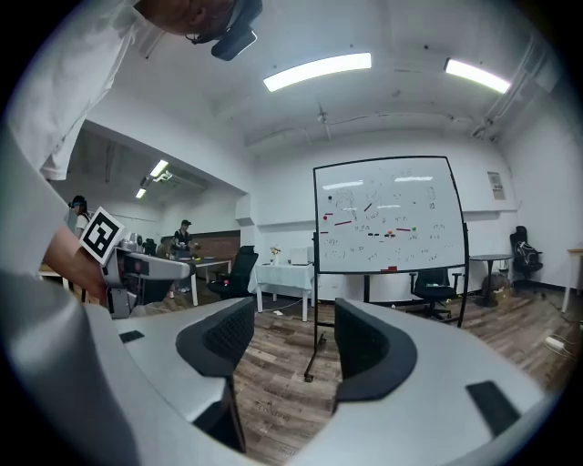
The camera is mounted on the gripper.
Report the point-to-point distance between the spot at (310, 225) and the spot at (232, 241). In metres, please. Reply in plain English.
The estimated distance from the spot at (232, 241) to the spot at (310, 225) is 2.20 meters.

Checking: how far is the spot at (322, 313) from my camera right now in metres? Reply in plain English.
The z-distance from the camera to the spot at (322, 313) is 2.25 meters.

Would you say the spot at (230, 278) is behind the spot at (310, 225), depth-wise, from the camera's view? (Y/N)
N

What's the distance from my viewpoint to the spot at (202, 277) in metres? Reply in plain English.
The spot at (202, 277) has a depth from the camera of 3.95 meters.

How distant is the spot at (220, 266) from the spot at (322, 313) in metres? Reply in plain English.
The straight-line distance between the spot at (322, 313) and the spot at (220, 266) is 2.99 meters.

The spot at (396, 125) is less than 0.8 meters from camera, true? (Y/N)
N

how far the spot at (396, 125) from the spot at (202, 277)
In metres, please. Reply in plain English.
The spot at (202, 277) lies at a distance from the spot at (396, 125) of about 6.69 meters.

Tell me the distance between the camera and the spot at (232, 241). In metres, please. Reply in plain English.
From the lens, the spot at (232, 241) is about 3.64 meters away.

